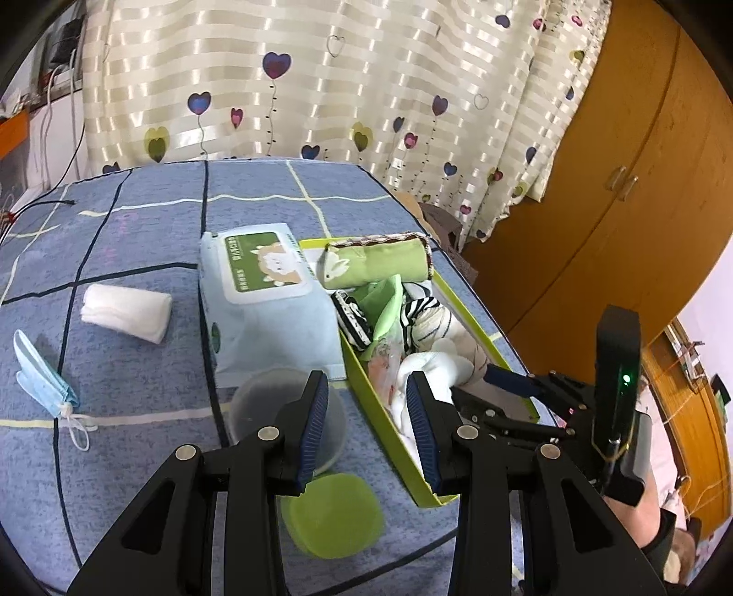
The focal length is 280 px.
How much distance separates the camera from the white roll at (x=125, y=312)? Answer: 18.2 centimetres.
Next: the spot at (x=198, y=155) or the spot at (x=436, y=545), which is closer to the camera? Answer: The spot at (x=436, y=545).
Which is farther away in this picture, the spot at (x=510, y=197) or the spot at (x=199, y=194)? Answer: The spot at (x=510, y=197).
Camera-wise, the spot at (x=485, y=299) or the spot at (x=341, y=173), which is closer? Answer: The spot at (x=341, y=173).
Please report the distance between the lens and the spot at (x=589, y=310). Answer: 72.5 centimetres.
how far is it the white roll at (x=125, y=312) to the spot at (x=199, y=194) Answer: 25.1 centimetres.
